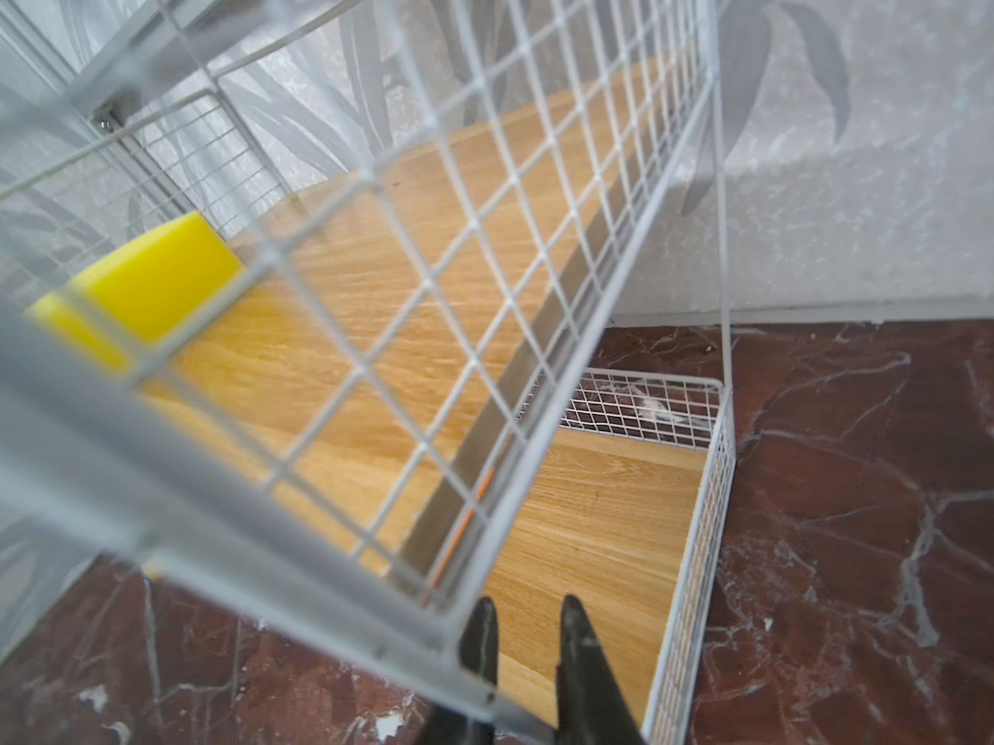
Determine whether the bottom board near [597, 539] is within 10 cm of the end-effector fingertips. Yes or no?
No.
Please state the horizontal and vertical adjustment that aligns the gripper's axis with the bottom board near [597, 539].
Right 5.6 cm; down 14.3 cm.
